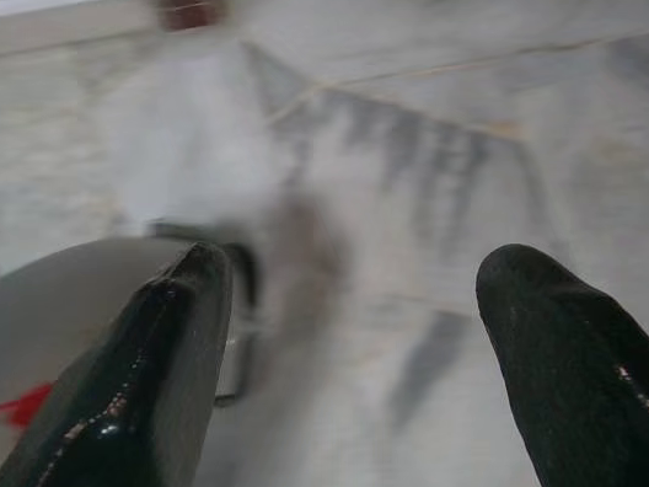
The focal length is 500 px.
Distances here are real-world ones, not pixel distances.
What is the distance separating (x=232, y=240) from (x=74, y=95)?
0.916ft

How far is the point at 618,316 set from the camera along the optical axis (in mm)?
69

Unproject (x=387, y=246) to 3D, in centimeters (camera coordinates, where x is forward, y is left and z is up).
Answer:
(64.1, -8.1, -0.4)

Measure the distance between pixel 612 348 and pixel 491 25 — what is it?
800mm

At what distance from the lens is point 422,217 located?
0.645 meters

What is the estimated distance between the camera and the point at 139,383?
5.8 cm

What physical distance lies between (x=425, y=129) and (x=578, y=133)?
27.3 centimetres

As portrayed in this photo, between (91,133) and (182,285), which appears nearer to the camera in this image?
(182,285)

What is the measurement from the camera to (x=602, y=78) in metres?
0.812

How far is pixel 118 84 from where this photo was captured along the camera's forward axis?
0.628 metres

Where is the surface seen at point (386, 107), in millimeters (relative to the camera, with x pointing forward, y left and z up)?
(653, -81, 178)

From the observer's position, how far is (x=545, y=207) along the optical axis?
68.6cm

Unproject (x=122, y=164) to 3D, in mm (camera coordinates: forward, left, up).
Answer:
(625, 257, 101)

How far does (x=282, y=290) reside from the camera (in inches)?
24.90

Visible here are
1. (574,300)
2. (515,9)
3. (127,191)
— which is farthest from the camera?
(515,9)

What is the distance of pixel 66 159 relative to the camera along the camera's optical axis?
629 millimetres

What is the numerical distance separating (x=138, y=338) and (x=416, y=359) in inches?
23.91

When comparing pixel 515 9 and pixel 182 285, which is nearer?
pixel 182 285

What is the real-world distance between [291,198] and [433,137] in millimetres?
204

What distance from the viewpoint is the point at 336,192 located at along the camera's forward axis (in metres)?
0.640

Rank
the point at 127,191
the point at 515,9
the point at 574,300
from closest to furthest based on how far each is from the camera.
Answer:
1. the point at 574,300
2. the point at 127,191
3. the point at 515,9

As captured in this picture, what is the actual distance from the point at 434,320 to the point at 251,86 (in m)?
0.382

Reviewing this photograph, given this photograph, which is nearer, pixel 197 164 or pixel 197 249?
pixel 197 249
